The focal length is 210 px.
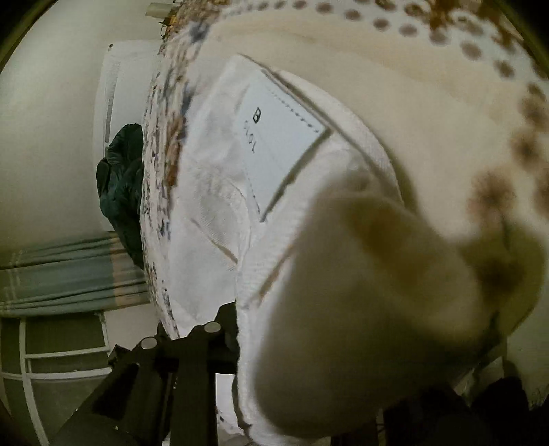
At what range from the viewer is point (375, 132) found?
3.43 inches

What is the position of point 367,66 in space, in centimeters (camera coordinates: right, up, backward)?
(5.1, 9.0, -7.9)

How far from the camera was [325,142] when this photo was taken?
8.8cm

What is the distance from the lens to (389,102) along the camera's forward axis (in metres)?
0.08

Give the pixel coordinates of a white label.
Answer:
(278,144)

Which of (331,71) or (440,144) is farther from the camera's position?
(331,71)

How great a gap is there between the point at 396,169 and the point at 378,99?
0.04 m

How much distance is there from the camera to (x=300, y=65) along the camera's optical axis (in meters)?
0.11

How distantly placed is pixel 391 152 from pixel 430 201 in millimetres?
29

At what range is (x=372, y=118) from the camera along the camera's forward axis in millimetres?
87

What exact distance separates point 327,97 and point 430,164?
6.3 centimetres

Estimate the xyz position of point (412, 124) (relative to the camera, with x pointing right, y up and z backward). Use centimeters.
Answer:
(6.6, 5.1, -7.4)

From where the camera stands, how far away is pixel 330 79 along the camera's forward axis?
0.10m

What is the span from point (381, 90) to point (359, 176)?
5.4cm

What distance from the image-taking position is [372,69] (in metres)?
0.08

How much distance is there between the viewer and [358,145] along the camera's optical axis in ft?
0.28
